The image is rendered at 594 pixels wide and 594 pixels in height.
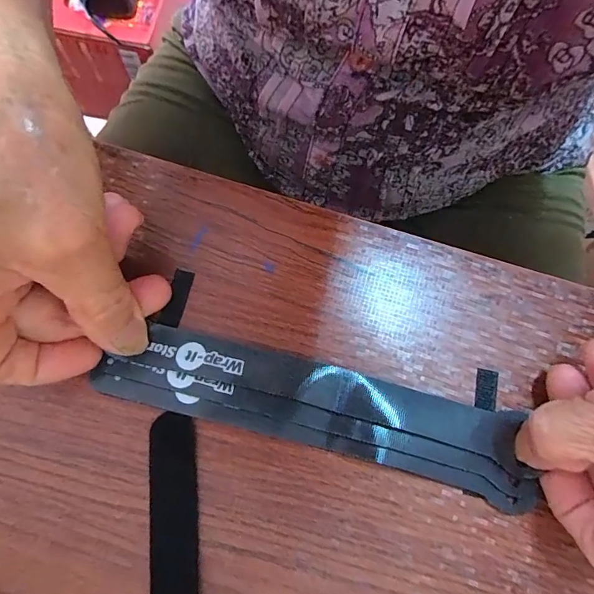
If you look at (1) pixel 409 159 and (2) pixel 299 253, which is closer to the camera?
(2) pixel 299 253

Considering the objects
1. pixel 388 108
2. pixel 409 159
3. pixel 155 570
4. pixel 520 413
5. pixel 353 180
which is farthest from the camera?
pixel 353 180

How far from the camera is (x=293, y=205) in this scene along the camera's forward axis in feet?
0.718

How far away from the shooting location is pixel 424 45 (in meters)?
0.194

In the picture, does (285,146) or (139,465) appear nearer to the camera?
(139,465)

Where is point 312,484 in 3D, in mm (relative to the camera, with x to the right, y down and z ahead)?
(7, 80, 182)

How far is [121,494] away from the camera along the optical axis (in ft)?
0.581

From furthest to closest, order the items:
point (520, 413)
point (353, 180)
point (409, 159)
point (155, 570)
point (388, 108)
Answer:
point (353, 180)
point (409, 159)
point (388, 108)
point (520, 413)
point (155, 570)

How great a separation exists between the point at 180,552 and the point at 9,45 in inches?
7.78

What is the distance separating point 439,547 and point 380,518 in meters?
0.027

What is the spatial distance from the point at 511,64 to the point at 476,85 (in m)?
0.021

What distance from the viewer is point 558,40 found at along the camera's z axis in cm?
18.2

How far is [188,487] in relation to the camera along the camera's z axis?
0.179 m

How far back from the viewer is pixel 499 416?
0.191 metres

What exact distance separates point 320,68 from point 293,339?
0.159m

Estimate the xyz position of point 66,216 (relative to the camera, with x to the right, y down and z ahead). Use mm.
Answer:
(-77, -27, 142)

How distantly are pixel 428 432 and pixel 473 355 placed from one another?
4.2 cm

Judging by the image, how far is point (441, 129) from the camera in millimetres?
263

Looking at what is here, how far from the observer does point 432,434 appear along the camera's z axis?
0.622 feet

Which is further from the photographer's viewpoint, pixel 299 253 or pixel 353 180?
pixel 353 180

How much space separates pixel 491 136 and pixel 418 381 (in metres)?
0.178

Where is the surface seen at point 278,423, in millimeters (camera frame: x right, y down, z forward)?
(-8, 55, 187)

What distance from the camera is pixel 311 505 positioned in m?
0.180
